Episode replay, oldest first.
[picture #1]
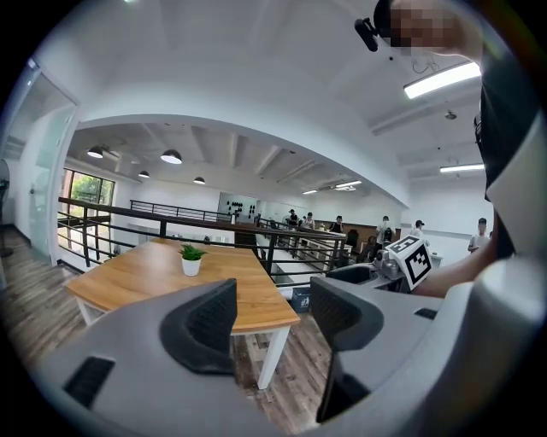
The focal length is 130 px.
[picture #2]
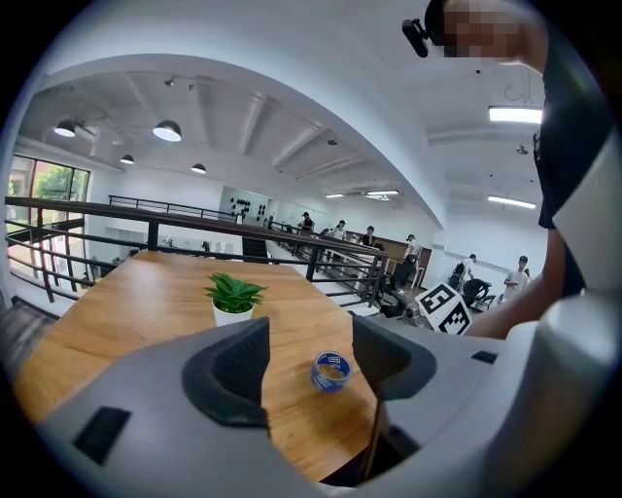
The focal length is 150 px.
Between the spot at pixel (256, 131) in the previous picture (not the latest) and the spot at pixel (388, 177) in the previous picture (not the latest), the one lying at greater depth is the spot at pixel (388, 177) in the previous picture (not the latest).
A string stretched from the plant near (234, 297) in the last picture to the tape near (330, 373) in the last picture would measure 1 foot.
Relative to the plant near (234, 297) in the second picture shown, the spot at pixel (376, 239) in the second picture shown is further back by 17 feet.
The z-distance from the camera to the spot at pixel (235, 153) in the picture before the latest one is 16 feet.
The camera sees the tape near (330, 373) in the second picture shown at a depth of 1 foot.
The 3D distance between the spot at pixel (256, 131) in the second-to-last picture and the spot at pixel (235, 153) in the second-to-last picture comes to 13 feet.
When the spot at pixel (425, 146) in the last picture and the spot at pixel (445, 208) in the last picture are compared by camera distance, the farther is the spot at pixel (445, 208) in the last picture.
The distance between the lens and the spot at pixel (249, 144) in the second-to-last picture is 14 feet.
